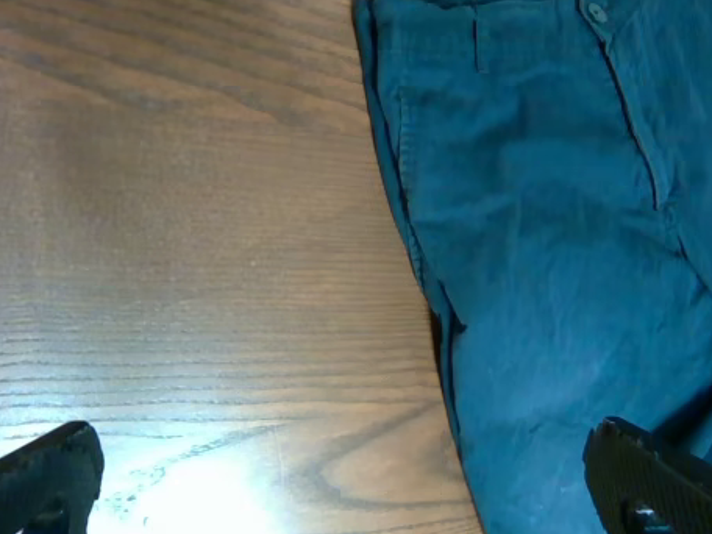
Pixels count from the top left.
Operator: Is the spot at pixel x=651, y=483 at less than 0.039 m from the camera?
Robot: No.
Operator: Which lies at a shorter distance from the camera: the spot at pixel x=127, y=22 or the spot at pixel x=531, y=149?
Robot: The spot at pixel x=127, y=22.
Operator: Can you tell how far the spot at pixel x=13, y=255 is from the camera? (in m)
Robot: 0.244 m.
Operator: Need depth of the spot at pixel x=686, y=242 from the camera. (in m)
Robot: 0.423 m.
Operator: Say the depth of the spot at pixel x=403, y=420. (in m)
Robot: 0.351 m.
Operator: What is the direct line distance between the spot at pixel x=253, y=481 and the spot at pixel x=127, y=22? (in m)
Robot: 0.268 m.
